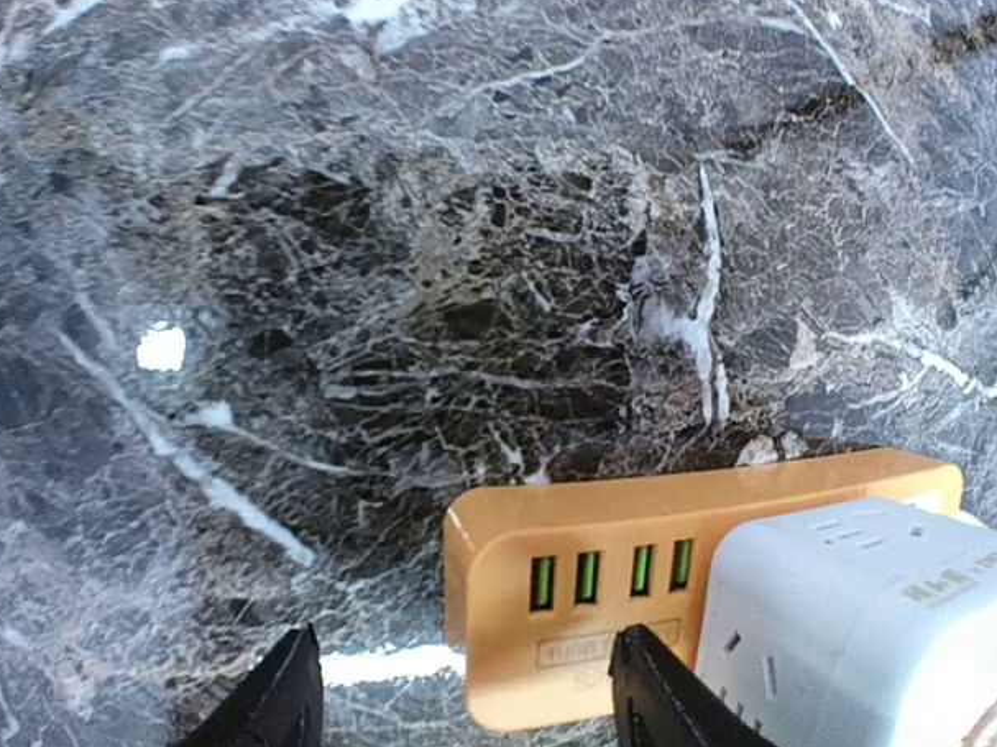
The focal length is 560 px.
### After a vertical cut through the gripper's center, which piece, right or left, should I keep to get rid of the white plug at (x=853, y=627)?
Left.

### Two claims: the white plug at (x=853, y=627) is to the left of the orange socket strip at (x=557, y=567), or the white plug at (x=853, y=627) is to the right of the orange socket strip at (x=557, y=567), from the camera's view. Which direction appears in the false claim: right or left?
Left.

### Suppose one were moved onto the camera's line of sight to the other, both keeping their distances. Which of the orange socket strip at (x=557, y=567) or the white plug at (x=853, y=627) would do the blocking?
The white plug.

